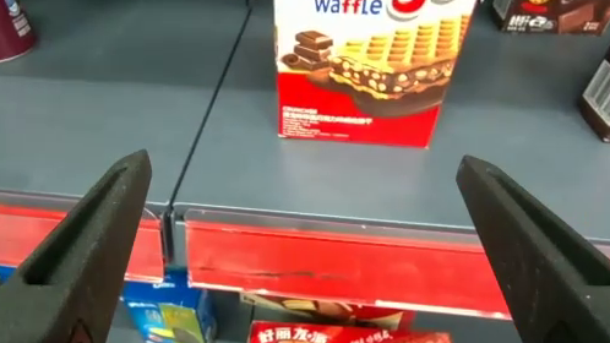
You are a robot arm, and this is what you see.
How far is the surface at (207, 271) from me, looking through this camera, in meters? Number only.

0.231

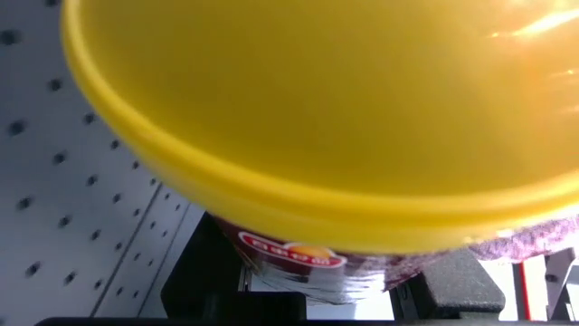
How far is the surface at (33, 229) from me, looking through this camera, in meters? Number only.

0.142

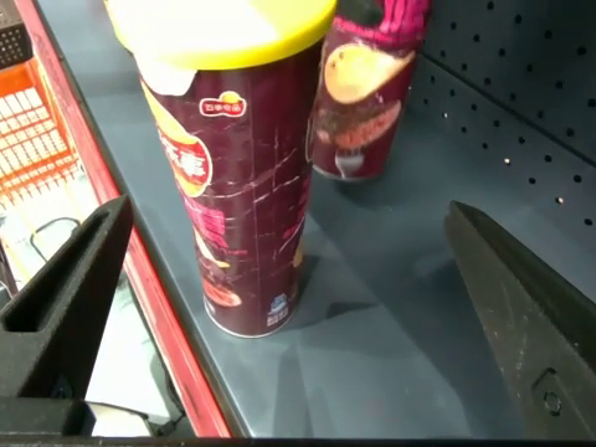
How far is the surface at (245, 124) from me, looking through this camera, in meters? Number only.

0.131

